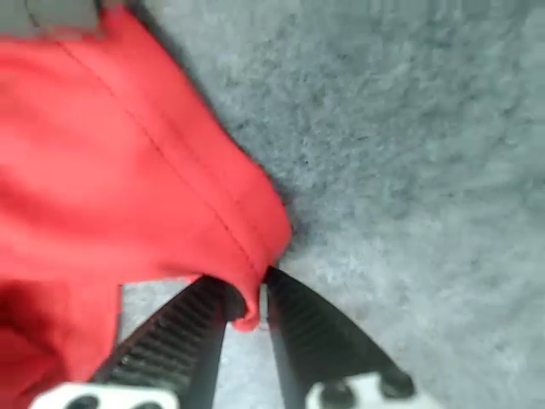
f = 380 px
### From the camera, how far is the spot at column 221, row 245?
11.7 cm.

### From the camera, how far is the spot at column 358, row 41?
10.4 cm.

### From the camera, how far is the red shirt at column 111, row 169?
10.9 cm.

### From the camera, how far is the spot at column 156, row 67?
10.4 cm.

### From the camera, how far is the spot at column 209, row 25?
10.1 cm.

### From the camera, how far is the grey counter at column 410, row 128?
11.6 cm.

